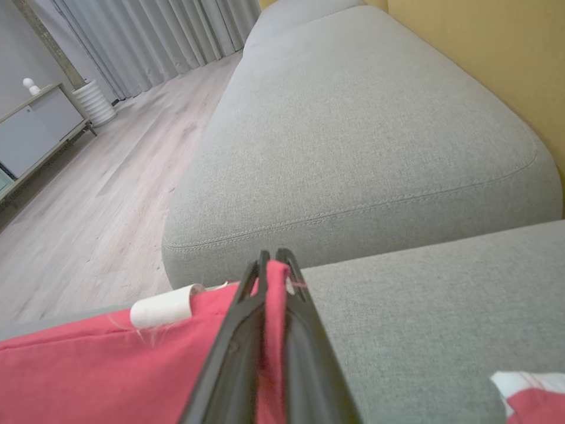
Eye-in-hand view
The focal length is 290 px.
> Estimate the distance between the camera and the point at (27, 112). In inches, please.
About 80.0 inches
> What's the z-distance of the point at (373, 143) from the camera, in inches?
About 15.8 inches
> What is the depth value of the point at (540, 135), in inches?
About 15.2 inches
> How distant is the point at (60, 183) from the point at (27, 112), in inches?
About 23.3 inches
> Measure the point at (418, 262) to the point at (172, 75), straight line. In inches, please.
About 148.6 inches
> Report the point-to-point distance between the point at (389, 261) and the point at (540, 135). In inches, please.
About 12.0 inches
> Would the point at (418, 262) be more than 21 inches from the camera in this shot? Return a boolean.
False
